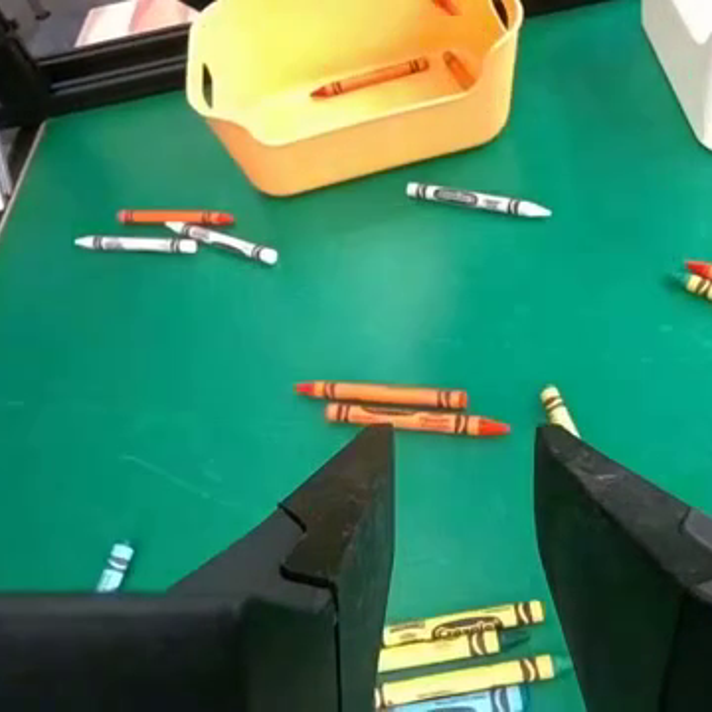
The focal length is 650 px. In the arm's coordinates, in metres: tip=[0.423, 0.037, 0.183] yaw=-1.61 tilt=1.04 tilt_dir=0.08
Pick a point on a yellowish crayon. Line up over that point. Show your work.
Yellowish crayon: at (513, 614)
Spot straight below the gripper: (533, 674)
Error right in the image ≈ -0.006 m
Error up in the image ≈ 0.022 m
Image right, in the arm's axes = (cos(yaw), sin(yaw)) = (cos(-1.61), sin(-1.61)) = (-0.039, -0.999)
Image up, in the arm's axes = (-sin(yaw), cos(yaw)) = (0.999, -0.039)
Move = error right · image right + error up · image up = -0.006 · (-0.039, -0.999) + 0.022 · (0.999, -0.039) = (0.022, 0.005) m
New position = tip + move = (0.423, 0.037) + (0.022, 0.005) = (0.445, 0.042) m
Length of the move = √(0.022² + 0.005²) = 0.023 m
Lined up before the move (within 0.02 m)? 0.023 ≥ 0.02, so no
